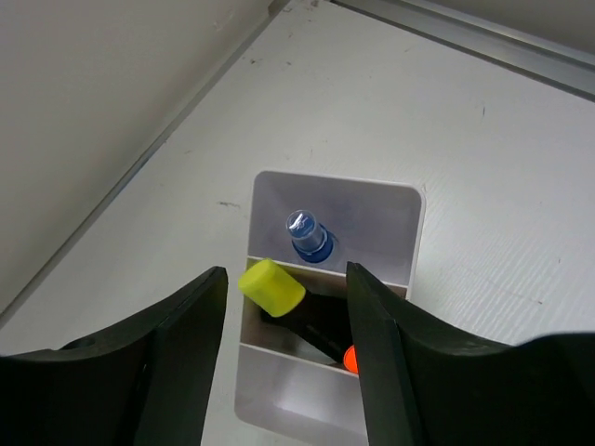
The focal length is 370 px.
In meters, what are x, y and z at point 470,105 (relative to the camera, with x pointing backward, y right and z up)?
(-0.339, 0.159, 0.112)

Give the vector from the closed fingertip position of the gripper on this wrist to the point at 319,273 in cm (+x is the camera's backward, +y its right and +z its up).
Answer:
(-5.6, 1.6, -0.7)

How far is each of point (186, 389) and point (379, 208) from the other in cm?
14.0

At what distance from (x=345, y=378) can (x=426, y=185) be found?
0.177 m

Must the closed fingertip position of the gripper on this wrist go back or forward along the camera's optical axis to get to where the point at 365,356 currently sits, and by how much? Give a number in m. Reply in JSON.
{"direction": "back", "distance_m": 0.037}

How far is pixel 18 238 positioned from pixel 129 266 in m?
0.121

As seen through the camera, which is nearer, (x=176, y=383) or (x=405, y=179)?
(x=176, y=383)

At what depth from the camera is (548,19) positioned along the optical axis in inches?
13.85

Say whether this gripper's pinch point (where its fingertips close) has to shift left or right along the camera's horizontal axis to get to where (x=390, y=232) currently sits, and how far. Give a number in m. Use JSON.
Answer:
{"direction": "right", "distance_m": 0.057}

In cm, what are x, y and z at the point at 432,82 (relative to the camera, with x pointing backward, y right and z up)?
(-35.7, 13.0, 14.0)

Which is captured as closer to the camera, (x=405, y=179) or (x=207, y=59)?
(x=405, y=179)

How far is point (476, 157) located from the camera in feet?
1.053

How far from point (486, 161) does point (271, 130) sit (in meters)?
0.209

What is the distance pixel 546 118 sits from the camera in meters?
0.318

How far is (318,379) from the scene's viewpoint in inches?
11.42

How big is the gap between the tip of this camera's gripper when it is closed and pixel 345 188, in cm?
7.1

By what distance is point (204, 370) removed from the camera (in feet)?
0.376

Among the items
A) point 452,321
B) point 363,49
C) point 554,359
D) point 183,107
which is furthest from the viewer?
point 183,107

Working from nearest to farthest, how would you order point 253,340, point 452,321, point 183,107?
point 253,340 → point 452,321 → point 183,107

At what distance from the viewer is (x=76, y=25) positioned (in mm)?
312

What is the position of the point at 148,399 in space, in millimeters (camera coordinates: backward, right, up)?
(-74, -31, -35)

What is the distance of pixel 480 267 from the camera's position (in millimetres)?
291

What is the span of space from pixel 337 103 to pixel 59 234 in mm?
338

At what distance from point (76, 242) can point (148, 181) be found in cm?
10.3

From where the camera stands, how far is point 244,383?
231 mm

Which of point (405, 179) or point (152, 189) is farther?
point (152, 189)

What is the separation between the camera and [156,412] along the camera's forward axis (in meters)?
0.078
